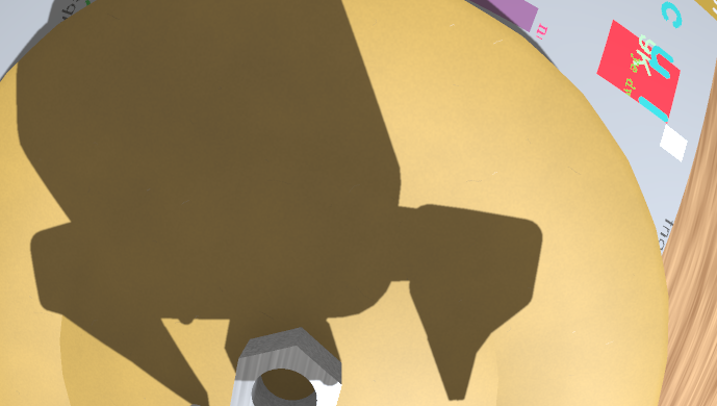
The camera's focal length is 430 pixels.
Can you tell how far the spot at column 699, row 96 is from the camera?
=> 11.5 centimetres.
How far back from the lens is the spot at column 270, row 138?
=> 10.5 centimetres.
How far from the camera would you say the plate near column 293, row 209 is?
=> 10.8 centimetres.
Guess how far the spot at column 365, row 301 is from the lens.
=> 11.0 centimetres.
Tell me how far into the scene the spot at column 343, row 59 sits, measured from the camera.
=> 9.8 centimetres.
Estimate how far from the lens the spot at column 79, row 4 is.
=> 10.7 centimetres.
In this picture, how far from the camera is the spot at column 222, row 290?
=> 10.8 centimetres.
